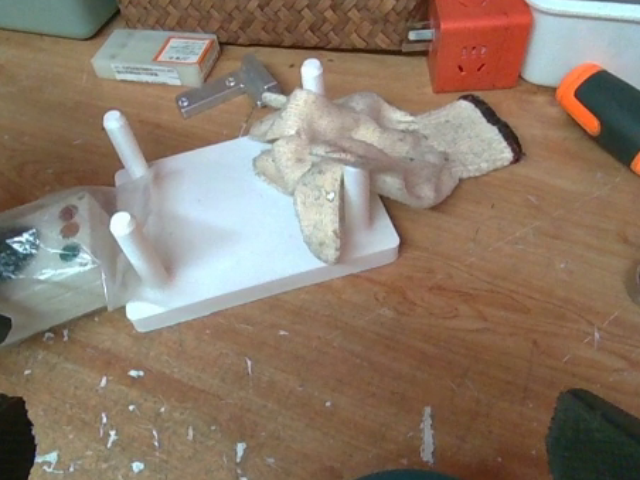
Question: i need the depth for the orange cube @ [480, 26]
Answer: ~0.362 meters

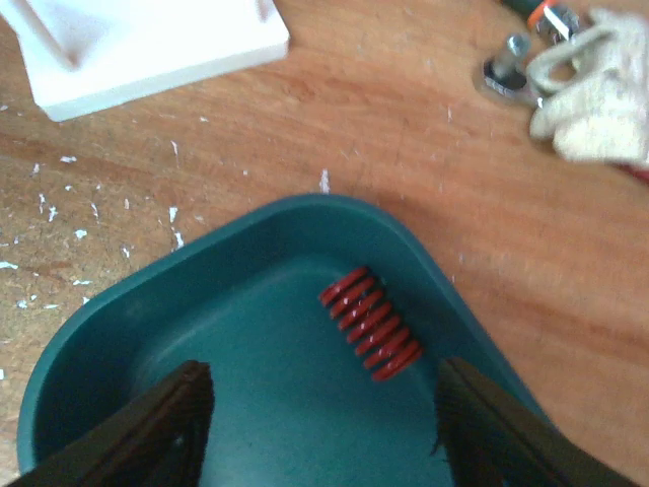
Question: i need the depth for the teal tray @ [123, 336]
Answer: ~0.170 meters

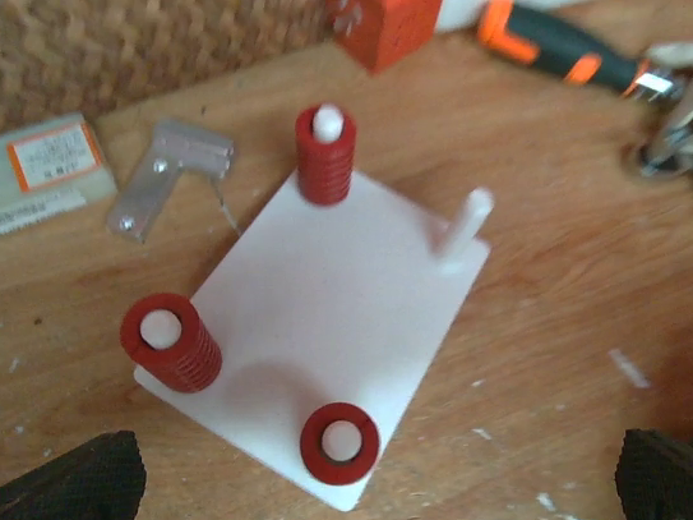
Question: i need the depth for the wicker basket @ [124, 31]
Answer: ~0.268 meters

